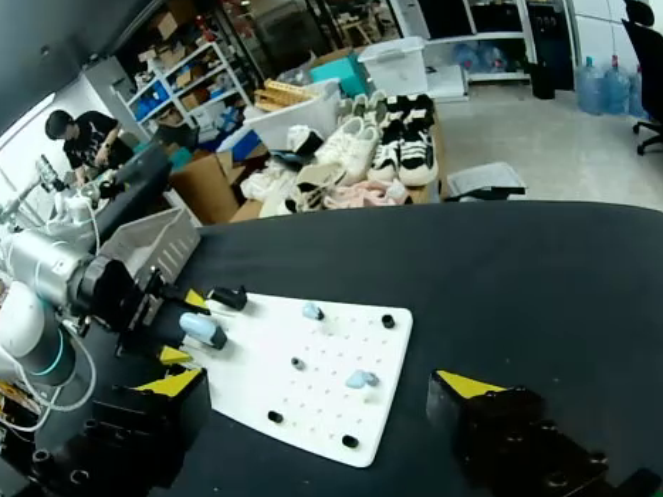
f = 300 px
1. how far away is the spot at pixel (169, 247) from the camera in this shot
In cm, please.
50.2 cm.
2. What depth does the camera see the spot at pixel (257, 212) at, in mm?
1052 mm.
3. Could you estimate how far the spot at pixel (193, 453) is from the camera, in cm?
25.6 cm.
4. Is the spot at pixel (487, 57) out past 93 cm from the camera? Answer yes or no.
Yes.
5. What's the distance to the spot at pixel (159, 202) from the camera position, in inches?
56.2 in.
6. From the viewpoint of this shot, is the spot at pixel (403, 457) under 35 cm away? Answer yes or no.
Yes.
